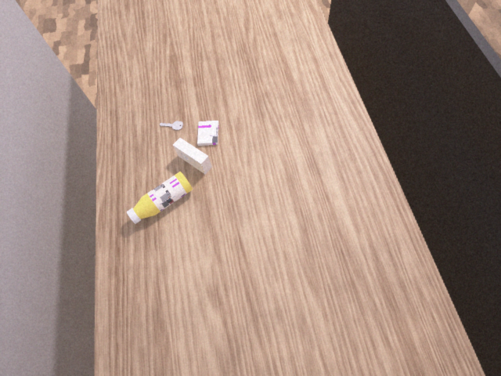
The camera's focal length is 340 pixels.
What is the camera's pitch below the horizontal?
64°
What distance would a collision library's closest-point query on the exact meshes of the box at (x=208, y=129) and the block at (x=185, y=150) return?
24 mm
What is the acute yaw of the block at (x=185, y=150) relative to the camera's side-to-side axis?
37°
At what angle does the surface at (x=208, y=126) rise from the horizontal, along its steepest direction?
0°
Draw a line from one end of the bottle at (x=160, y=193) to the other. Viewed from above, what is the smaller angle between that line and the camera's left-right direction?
37°
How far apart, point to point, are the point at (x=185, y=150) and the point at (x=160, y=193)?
106 mm
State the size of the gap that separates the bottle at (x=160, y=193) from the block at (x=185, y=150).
34 mm
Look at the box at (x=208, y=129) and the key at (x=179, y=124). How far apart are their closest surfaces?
39 mm
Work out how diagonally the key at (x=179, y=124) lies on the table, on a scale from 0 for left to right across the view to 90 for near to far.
9°
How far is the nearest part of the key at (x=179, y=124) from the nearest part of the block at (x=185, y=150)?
56 mm
